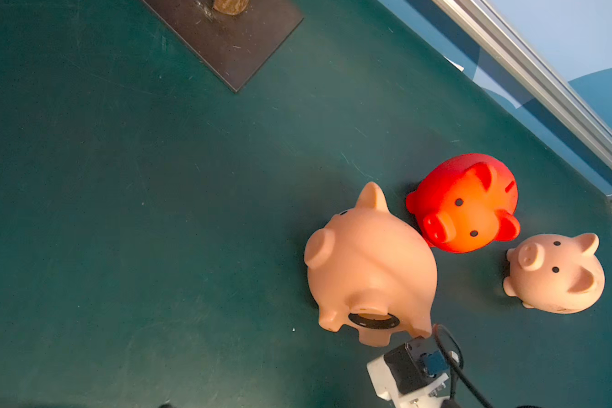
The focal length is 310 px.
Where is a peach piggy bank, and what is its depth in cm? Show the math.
Pixel: (370, 261)
Opposite edges: (308, 279), (431, 252)
Apparent size = √((431 - 308)² + (279 - 252)²) = 126 px
Physical size ≈ 10.6 cm
Distance from the camera = focal length × physical size / apparent size = 310 × 10.6 / 126 = 26.1 cm
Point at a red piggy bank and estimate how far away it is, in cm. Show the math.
Pixel: (461, 204)
Opposite edges: (451, 159), (476, 249)
Apparent size = √((476 - 451)² + (249 - 159)²) = 93 px
Physical size ≈ 10.0 cm
Distance from the camera = focal length × physical size / apparent size = 310 × 10.0 / 93 = 33.3 cm
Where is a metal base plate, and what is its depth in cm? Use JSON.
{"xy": [233, 42], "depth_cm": 31.0}
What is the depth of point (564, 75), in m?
0.50
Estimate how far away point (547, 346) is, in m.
0.49
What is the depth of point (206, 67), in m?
0.30
